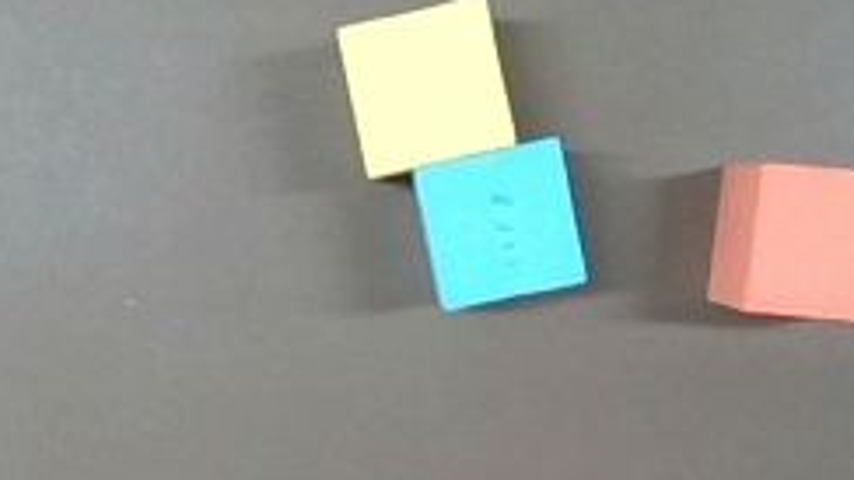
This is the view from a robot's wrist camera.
To drag the light blue block @ (495, 208) across to the yellow block @ (425, 68), does it go up or down in the image?

up

Is the yellow block @ (425, 68) too wide to fit between the fingers when they open to 10 cm?

nope

Is the light blue block @ (495, 208) too wide for a 3 cm grip?

yep

